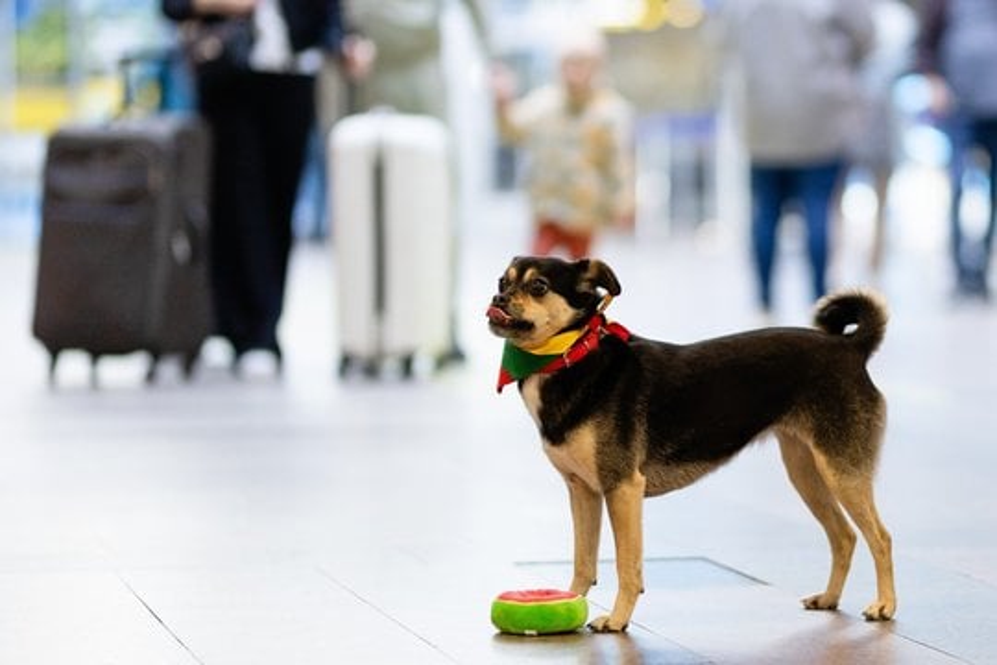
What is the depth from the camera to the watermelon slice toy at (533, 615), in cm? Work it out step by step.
Opposite edges: (490, 612), (588, 612)
Physical size across the view ≈ 18.4 cm
Apparent size = 588 − 490 = 98 px
Focal length ≈ 2470 px
Distance from the camera = focal length × physical size / apparent size = 2470 × 18.4 / 98 = 463.8 cm
